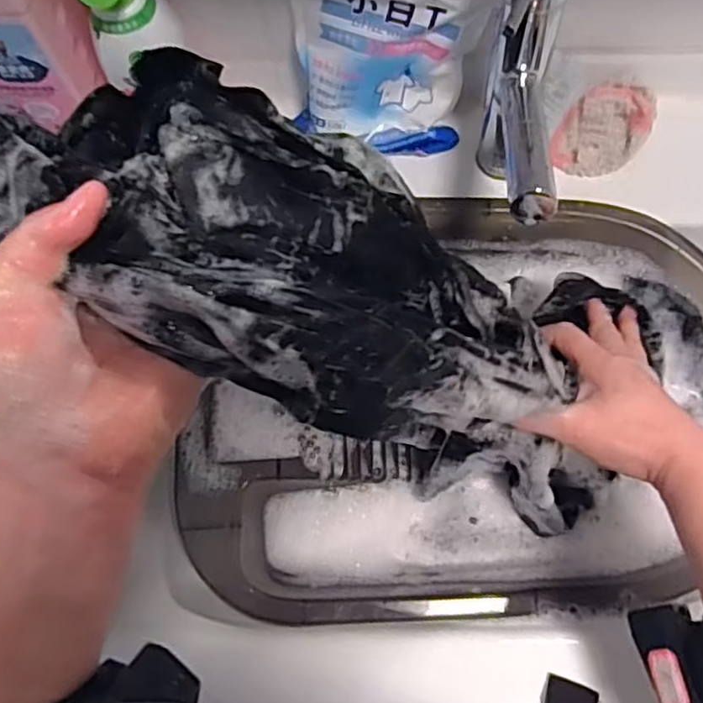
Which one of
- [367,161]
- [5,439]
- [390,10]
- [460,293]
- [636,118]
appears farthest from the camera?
[636,118]

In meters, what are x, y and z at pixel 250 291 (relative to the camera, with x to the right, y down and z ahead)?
(-0.037, -0.023, 0.251)

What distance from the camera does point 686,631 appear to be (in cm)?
34.2

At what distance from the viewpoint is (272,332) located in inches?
9.92

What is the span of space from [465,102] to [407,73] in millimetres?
62

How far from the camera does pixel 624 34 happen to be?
0.608 metres

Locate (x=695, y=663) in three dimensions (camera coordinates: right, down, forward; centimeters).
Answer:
(17.5, 15.7, 33.6)

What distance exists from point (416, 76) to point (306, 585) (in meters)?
0.416

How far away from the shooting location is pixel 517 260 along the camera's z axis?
0.595m

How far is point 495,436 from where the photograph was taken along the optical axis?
0.435m

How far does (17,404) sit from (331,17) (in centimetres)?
40.8

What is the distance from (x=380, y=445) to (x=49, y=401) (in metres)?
0.325

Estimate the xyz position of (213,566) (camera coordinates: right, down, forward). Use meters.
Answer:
(-0.095, 0.149, 0.486)

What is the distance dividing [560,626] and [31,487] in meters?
0.354

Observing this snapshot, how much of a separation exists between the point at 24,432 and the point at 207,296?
7.6cm

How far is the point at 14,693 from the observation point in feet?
0.834

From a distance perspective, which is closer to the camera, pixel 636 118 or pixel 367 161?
pixel 367 161

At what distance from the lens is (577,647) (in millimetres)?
440

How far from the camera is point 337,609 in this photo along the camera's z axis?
47.6cm

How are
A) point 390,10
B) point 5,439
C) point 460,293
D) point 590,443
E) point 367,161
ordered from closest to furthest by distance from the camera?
1. point 5,439
2. point 367,161
3. point 460,293
4. point 590,443
5. point 390,10

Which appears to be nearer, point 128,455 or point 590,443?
point 128,455

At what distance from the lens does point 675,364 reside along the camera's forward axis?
1.819 feet

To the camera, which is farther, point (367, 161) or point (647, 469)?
point (647, 469)
